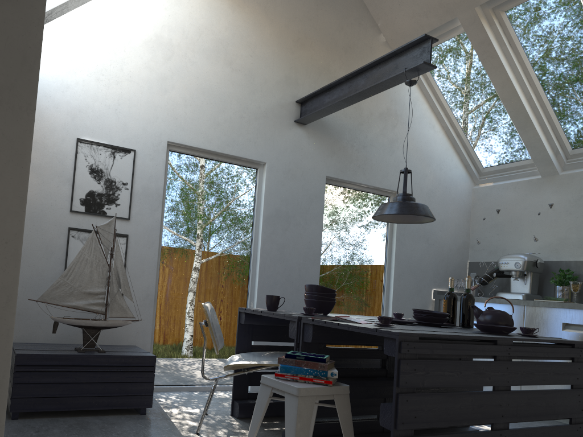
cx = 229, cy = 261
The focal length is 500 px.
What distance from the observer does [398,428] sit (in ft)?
7.35

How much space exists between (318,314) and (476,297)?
250 cm

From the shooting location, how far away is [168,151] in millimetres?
4293

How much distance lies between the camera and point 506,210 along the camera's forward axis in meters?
5.53

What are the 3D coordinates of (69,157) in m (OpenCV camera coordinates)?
(-1.24, -0.80, 3.87)

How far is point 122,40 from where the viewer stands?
13.3 ft

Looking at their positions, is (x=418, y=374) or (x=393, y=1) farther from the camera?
(x=393, y=1)

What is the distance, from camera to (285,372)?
245 centimetres

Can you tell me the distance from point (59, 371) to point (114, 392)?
39 centimetres

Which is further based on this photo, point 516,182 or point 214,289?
point 516,182

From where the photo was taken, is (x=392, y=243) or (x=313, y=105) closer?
(x=313, y=105)

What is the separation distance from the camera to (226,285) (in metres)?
4.56

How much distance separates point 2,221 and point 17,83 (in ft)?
1.88

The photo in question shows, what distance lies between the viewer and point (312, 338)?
9.38 feet

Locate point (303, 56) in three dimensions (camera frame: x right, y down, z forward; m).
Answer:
(0.74, -2.01, 4.87)

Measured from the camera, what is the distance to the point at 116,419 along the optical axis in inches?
129

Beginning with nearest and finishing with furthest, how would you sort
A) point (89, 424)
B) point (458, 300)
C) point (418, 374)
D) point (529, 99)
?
point (418, 374)
point (89, 424)
point (529, 99)
point (458, 300)

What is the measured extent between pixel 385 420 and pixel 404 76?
8.35ft

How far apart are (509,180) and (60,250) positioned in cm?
486

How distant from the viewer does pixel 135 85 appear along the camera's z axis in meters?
4.11

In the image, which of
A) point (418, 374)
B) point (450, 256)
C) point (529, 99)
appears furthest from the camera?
point (450, 256)

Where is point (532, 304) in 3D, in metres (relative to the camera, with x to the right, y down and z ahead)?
(2.79, 0.40, 4.61)

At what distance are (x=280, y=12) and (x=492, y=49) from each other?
201cm
